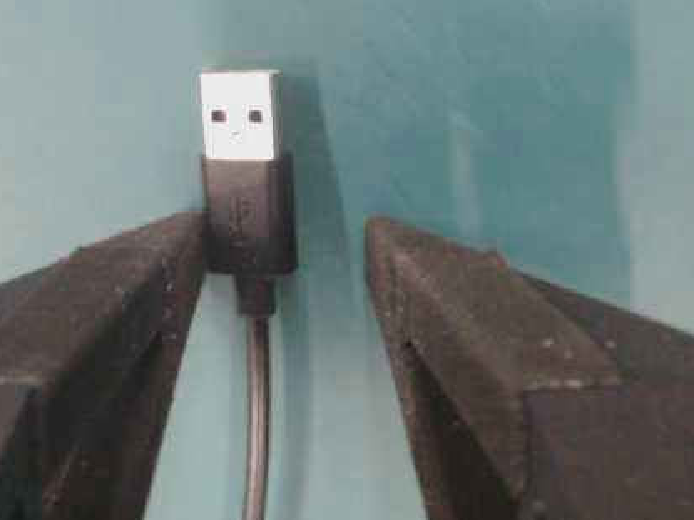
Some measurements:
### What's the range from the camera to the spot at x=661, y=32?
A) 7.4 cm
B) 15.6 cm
B)

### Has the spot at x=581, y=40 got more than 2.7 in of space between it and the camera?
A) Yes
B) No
A)

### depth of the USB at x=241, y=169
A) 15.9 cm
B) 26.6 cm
A)

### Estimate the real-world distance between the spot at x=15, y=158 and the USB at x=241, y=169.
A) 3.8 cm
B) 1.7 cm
A)

